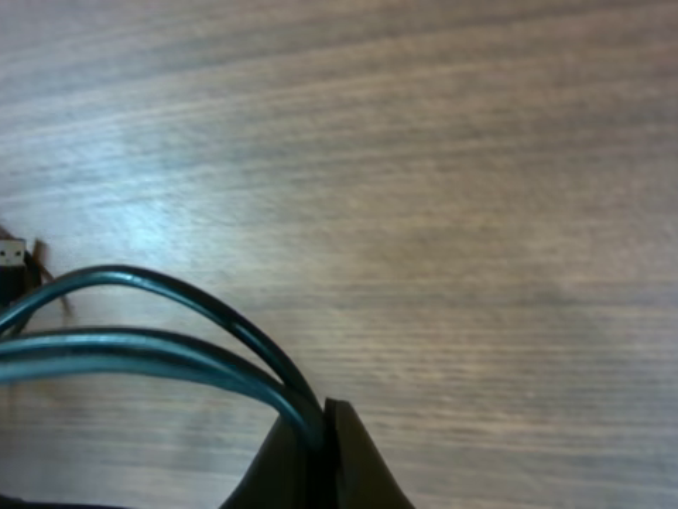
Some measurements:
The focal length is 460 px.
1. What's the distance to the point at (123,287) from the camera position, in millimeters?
197 mm
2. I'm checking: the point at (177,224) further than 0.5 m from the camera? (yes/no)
no
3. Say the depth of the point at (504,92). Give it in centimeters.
16.5 cm
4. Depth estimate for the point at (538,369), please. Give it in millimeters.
164 mm
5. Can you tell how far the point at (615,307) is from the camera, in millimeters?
159 mm
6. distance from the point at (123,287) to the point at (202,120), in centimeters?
8.0 cm
